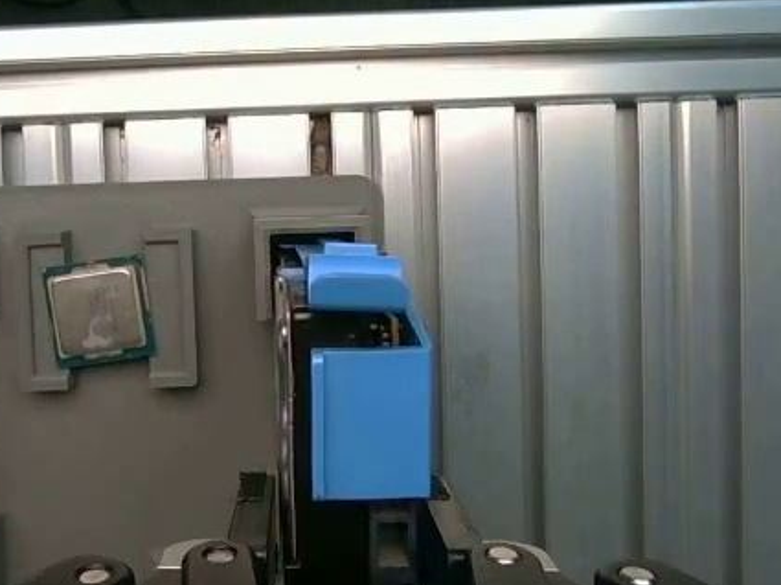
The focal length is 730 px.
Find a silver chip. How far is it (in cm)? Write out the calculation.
Location: (98, 315)
Edges: (92, 265), (102, 357)
Apparent span = √((102 - 92)² + (357 - 265)²) = 93 px
True span ≈ 3.4 cm
Depth = focal length · true span / apparent span = 730 · 3.4 / 93 = 26.7 cm
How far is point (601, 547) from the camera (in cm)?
28.9
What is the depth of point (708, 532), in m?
0.289
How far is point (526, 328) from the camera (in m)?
0.287
